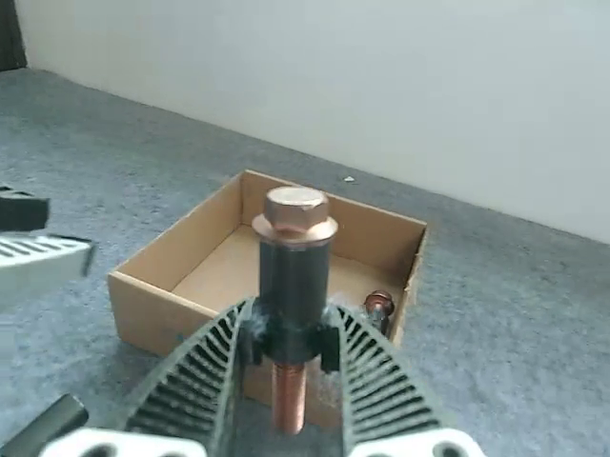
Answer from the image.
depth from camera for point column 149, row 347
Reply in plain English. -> Maybe 25 cm.
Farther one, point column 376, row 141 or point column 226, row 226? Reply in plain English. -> I'd go with point column 376, row 141.
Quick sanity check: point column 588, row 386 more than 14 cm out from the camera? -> Yes
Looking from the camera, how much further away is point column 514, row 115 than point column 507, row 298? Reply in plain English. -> Point column 514, row 115 is 6 cm farther back.
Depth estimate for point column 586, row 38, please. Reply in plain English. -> Roughly 34 cm.
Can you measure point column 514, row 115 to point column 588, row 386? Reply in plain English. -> It's about 24 cm.
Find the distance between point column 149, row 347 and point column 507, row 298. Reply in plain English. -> roughly 26 cm
